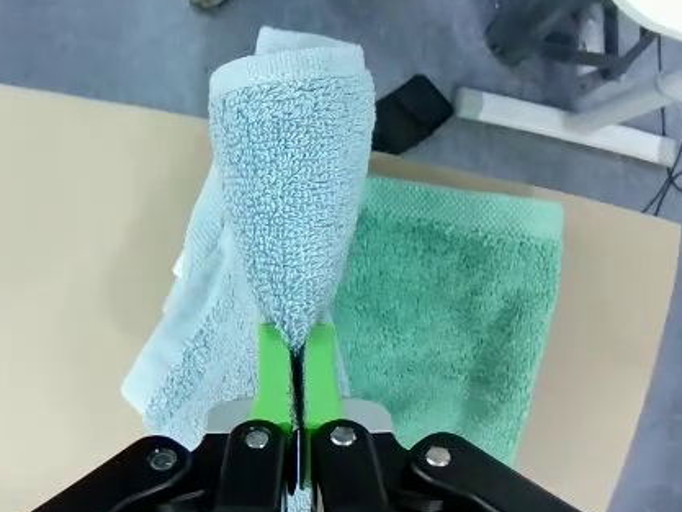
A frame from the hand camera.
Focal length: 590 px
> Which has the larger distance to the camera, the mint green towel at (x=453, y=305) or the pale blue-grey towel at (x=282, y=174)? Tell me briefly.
Probably the mint green towel.
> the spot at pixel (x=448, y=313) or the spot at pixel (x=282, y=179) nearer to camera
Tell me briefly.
The spot at pixel (x=282, y=179) is nearer.
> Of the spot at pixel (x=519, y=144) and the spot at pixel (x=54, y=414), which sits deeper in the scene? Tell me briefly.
The spot at pixel (x=519, y=144) is further away.
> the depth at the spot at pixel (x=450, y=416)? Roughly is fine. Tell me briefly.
Looks like 31 centimeters.
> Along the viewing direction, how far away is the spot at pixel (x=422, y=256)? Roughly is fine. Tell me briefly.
31 centimeters.
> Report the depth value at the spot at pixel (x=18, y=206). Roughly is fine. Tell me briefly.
Close to 33 centimeters.
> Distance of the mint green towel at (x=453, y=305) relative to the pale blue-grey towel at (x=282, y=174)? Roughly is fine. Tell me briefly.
Looks like 19 centimeters.
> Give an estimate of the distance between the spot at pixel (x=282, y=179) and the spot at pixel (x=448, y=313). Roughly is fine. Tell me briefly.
Just about 19 centimeters.
